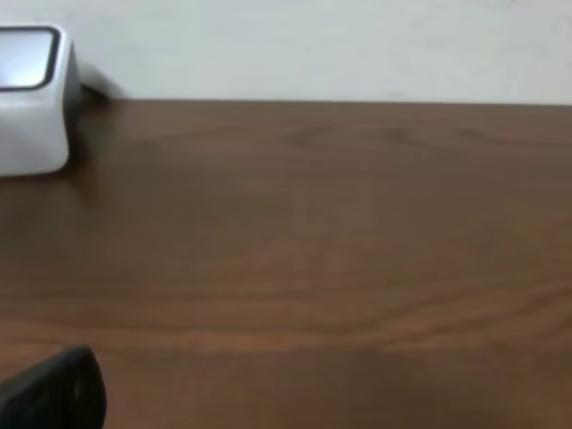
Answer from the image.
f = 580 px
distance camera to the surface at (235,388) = 30.2 centimetres
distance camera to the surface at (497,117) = 56.5 centimetres
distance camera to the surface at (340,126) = 55.7 centimetres
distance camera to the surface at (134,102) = 61.3 centimetres
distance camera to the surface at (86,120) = 58.2 centimetres
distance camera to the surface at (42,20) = 58.0 centimetres
